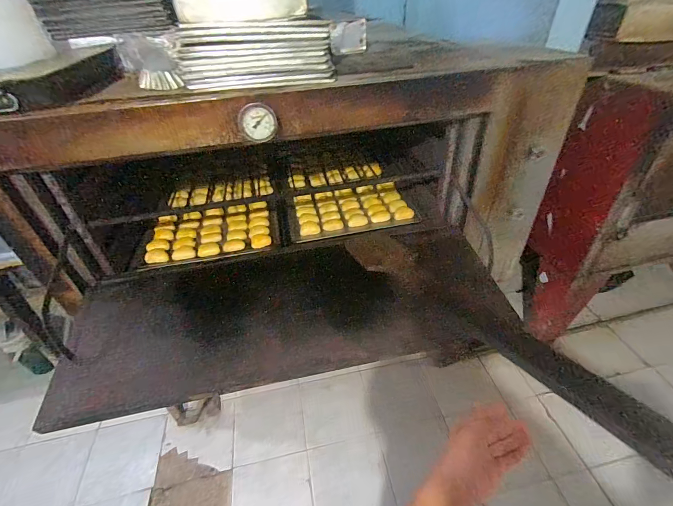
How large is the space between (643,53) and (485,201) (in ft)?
2.660

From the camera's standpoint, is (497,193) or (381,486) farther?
(381,486)

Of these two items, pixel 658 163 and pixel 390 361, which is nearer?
pixel 658 163

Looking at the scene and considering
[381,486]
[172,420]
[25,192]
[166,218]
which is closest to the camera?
[25,192]

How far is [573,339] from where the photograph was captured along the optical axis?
170.3cm

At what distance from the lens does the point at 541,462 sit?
4.354 ft

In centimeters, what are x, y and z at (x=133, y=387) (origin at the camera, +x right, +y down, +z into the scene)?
(-55.8, 36.8, 92.7)

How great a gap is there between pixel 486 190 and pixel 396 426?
1.089 meters

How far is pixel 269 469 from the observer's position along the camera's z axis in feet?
4.489

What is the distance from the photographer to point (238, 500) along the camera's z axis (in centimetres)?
129.3

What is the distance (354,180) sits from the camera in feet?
4.558

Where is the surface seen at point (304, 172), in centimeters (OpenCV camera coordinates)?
(-13.5, -34.5, 142.7)

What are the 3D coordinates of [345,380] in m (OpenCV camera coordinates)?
(0.040, 0.589, 1.563)

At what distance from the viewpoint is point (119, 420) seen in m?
1.529

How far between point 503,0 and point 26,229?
1621 mm

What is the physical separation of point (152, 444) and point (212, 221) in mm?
1056

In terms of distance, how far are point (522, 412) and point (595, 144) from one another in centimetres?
109.1

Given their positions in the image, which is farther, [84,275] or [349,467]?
[349,467]

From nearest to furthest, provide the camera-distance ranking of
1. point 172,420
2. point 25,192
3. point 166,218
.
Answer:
1. point 25,192
2. point 166,218
3. point 172,420

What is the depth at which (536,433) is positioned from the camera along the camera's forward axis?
4.500 ft

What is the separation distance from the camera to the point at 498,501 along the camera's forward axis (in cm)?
122.3

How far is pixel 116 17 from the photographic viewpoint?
4.048 ft

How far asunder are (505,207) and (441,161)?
9.92 inches
